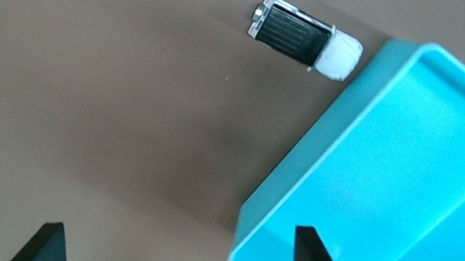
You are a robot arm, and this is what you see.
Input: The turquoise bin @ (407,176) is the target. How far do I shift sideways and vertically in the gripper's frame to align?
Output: Right: 0.261m, then down: 0.082m
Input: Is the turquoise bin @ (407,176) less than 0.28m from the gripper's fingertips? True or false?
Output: False
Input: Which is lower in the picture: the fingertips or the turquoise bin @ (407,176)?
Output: The fingertips
